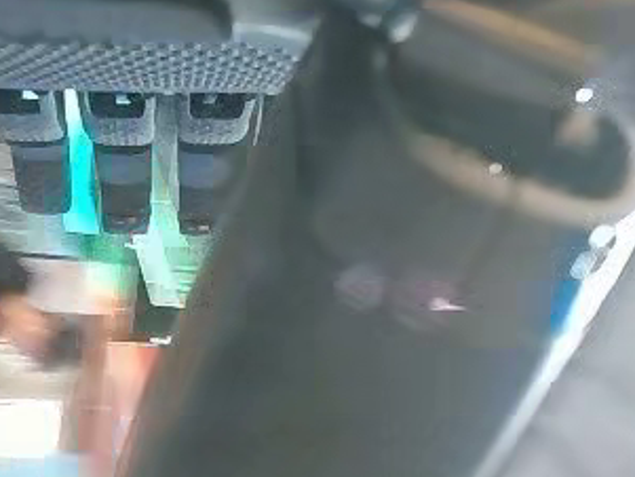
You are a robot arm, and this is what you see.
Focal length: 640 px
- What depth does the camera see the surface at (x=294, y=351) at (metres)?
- It's about 0.058 metres away.
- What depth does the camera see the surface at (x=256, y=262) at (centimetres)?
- About 5.7 centimetres.
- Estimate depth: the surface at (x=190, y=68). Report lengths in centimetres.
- Estimated at 7.4 centimetres.
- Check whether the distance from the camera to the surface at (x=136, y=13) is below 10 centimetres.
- Yes
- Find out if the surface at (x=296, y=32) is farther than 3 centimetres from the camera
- Yes
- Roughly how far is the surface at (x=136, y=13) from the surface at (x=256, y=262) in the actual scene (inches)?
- ~0.9 inches
